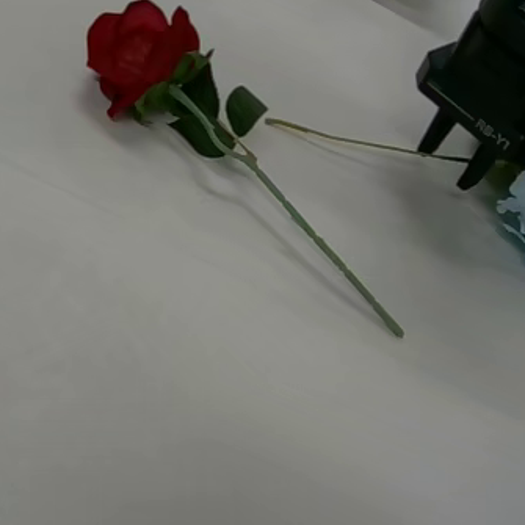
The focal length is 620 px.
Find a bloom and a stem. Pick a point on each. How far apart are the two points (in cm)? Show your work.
Bloom: at (130, 54), depth ≈ 42.9 cm
Stem: at (179, 96), depth ≈ 44.8 cm
Gap in the image plane ≈ 4.1 cm
Depth gap = 44.8 − 42.9 = 1.9 cm
Straight-line distance = √(gap in the image plane² + depth gap²) = √(4.1² + 1.9²) = 4.5 cm
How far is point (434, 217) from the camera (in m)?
0.524
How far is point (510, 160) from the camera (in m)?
0.451
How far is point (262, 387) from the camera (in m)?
0.386
